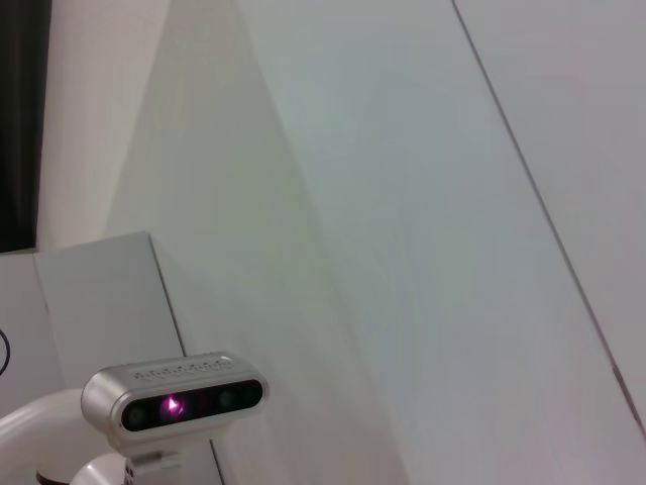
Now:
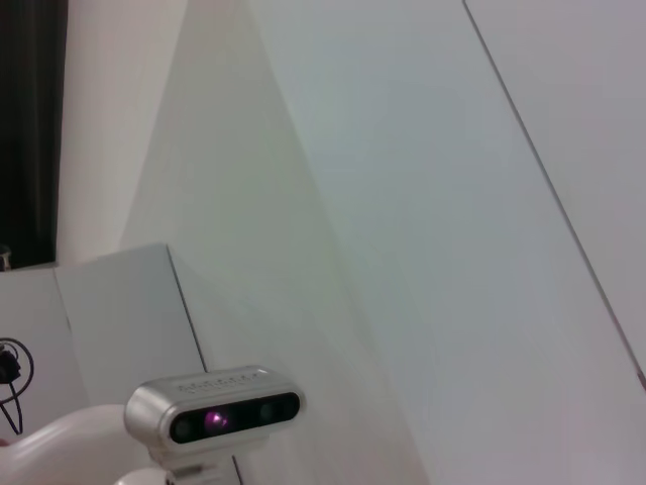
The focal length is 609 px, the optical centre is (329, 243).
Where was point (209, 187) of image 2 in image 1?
[193, 175]
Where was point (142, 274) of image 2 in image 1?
[123, 261]
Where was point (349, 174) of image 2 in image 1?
[333, 165]
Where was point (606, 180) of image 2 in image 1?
[585, 176]
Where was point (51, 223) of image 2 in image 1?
[33, 208]
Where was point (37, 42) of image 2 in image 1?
[22, 24]
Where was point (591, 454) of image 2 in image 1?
[564, 447]
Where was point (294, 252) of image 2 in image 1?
[276, 242]
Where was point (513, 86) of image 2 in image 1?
[497, 80]
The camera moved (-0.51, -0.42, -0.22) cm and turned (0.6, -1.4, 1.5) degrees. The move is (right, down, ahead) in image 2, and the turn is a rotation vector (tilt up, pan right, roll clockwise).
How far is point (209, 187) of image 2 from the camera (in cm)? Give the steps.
Same point in image 1: (193, 175)
Lens distortion: small
Corrected for the turn = (193, 175) rotated by (-0.6, 1.4, -1.5) degrees = (207, 185)
Disparity in x = 207 − 209 = -2 px, too small to triangulate
Depth by eye ≈ 155.3 cm
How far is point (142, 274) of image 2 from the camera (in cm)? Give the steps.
Same point in image 1: (123, 261)
Lens distortion: small
Corrected for the turn = (123, 261) rotated by (-0.6, 1.4, -1.5) degrees = (140, 272)
Disparity in x = 140 − 142 = -2 px, too small to triangulate
Depth by eye ≈ 201.7 cm
